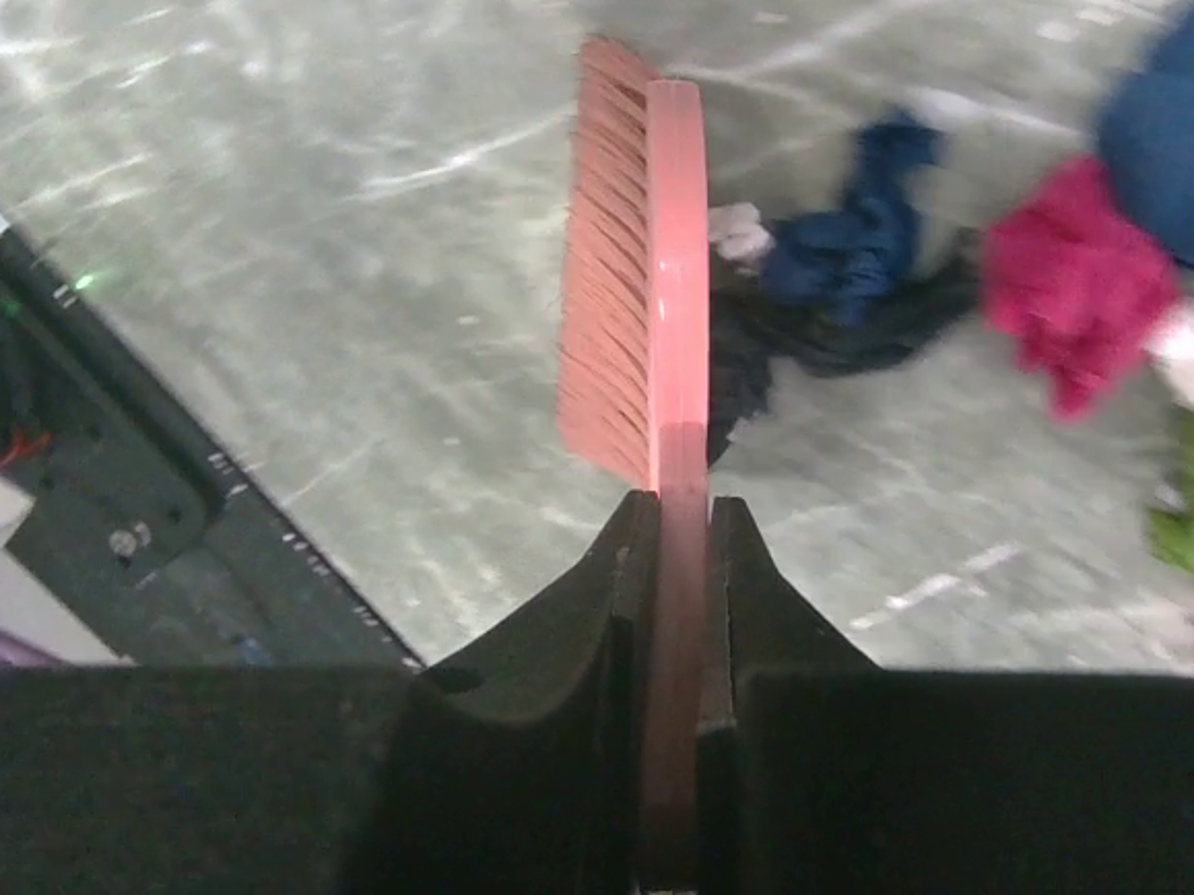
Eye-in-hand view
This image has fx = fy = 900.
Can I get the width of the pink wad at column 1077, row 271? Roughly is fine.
approx. 0.04 metres
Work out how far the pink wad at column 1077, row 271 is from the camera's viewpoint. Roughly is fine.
approx. 0.20 metres
